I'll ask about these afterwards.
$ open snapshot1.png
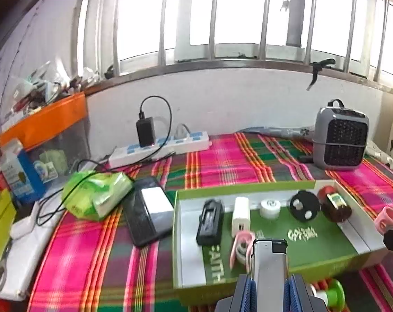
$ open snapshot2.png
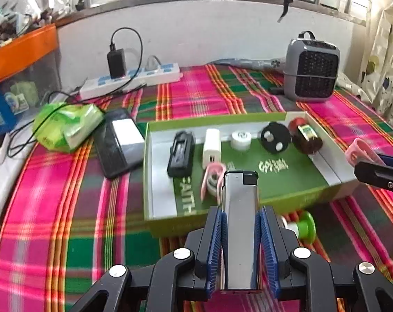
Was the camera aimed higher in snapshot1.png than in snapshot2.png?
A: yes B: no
A
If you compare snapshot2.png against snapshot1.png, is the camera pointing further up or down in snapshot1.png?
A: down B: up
B
